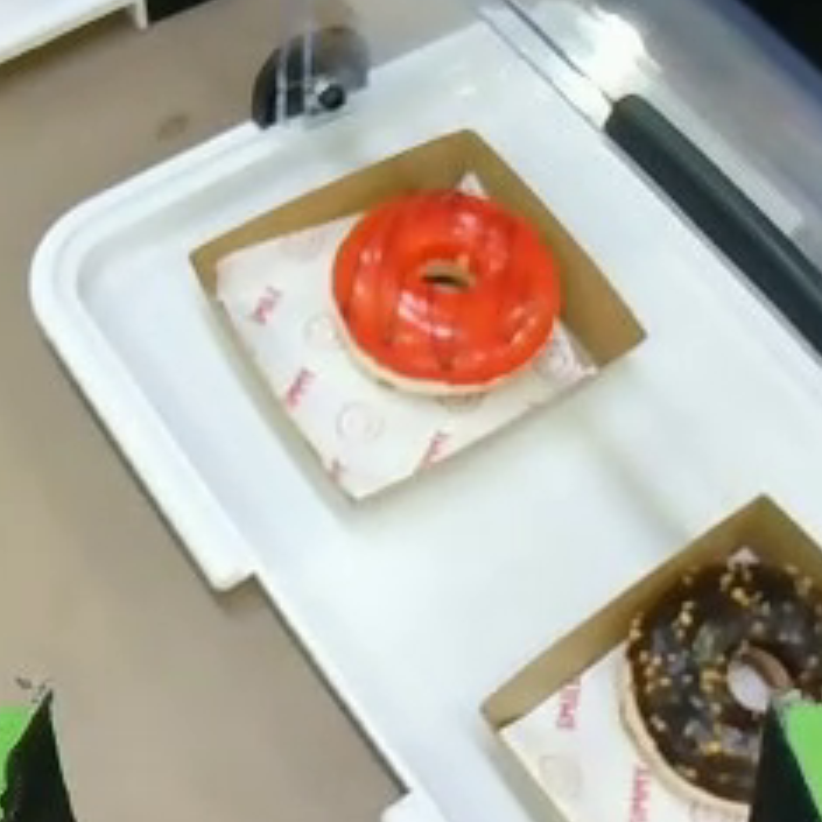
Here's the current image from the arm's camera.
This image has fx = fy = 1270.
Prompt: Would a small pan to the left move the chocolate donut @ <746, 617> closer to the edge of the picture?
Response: yes

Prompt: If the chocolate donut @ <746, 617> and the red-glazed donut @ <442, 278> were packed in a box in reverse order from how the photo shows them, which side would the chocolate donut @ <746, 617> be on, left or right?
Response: left

